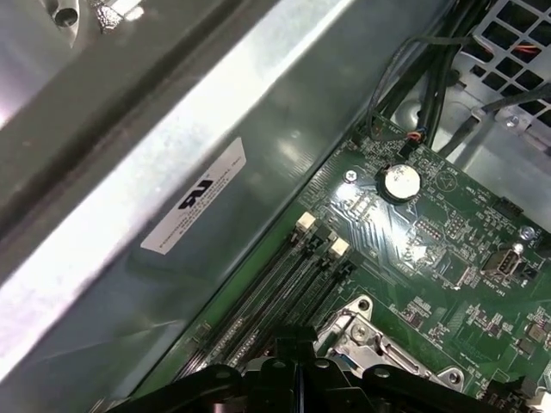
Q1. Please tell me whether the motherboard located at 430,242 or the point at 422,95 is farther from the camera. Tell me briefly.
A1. It's the point at 422,95.

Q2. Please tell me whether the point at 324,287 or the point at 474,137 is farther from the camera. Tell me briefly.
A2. It's the point at 474,137.

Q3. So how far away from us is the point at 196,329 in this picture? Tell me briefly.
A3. Close to 17.5 cm.

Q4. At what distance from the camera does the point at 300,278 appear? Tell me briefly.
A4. It's about 18.0 cm away.

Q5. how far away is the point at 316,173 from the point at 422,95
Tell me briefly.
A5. Best guess: 9.6 cm.

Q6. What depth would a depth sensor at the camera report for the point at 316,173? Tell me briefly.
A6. 19.5 cm.

